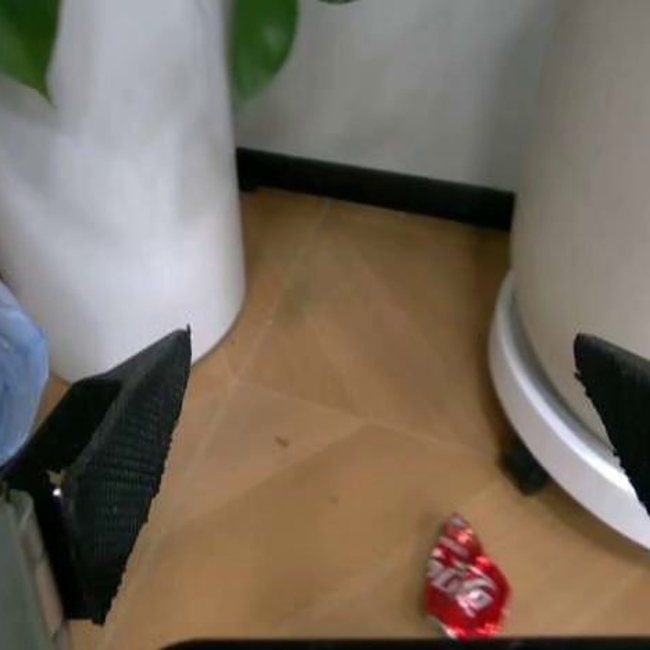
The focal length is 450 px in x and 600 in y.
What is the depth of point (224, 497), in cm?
55.5
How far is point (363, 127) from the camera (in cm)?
88.7
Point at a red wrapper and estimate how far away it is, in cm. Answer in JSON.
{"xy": [464, 590], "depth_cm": 43.8}
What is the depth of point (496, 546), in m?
0.512
